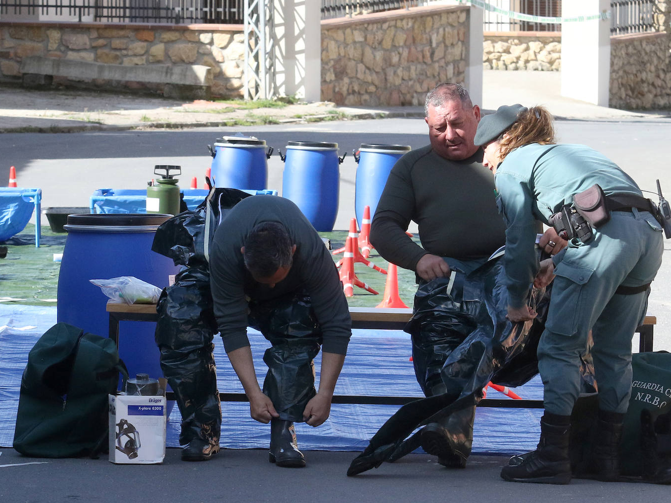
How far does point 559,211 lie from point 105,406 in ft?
6.40

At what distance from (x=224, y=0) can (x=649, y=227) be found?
42.7 meters

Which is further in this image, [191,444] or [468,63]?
[468,63]

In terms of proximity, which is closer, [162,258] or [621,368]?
[621,368]

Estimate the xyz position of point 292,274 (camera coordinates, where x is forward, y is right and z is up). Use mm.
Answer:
(7449, -162, -88)

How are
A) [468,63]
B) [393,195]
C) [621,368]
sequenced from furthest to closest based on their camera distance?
[468,63], [393,195], [621,368]

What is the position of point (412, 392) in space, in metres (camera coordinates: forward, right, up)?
(9.85, 0.39, -0.71)

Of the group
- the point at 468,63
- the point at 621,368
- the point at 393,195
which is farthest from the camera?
the point at 468,63

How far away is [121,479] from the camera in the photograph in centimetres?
697

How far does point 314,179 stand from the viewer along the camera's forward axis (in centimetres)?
1873

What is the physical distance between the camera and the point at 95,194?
1592 cm

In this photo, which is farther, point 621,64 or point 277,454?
point 621,64

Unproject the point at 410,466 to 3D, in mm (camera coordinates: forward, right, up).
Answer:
(7696, 293, -846)

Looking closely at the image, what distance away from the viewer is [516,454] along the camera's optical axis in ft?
26.5

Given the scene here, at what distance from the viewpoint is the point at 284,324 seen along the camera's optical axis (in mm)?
7649

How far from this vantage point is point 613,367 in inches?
280

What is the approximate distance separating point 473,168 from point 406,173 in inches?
11.8

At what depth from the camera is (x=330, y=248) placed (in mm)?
15961

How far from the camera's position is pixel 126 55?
44.0m

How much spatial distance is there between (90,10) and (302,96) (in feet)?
23.5

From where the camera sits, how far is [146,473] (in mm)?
7121

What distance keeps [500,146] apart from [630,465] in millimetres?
1286

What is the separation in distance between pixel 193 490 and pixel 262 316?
1199 mm
